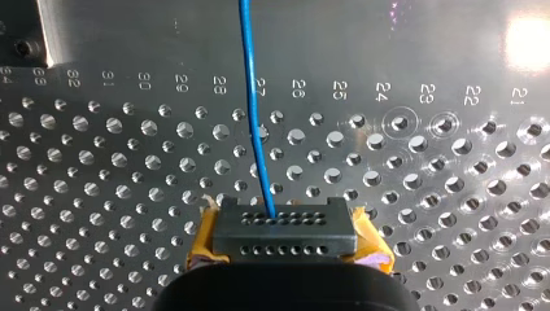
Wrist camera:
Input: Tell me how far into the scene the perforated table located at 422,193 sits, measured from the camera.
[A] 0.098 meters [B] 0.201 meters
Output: [B]
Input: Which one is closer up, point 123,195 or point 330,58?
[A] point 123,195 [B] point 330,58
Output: [B]
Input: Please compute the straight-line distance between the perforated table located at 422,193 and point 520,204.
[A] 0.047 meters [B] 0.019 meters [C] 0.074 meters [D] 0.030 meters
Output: [A]
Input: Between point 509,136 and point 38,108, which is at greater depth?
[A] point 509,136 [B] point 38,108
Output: [B]
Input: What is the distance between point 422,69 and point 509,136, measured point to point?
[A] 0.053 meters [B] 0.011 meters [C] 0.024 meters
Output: [A]
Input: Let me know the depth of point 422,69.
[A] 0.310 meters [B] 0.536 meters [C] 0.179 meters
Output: [C]
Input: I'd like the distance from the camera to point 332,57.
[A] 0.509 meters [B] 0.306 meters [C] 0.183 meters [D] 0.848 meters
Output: [C]
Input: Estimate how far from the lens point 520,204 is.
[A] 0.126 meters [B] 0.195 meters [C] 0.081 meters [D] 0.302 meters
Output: [B]
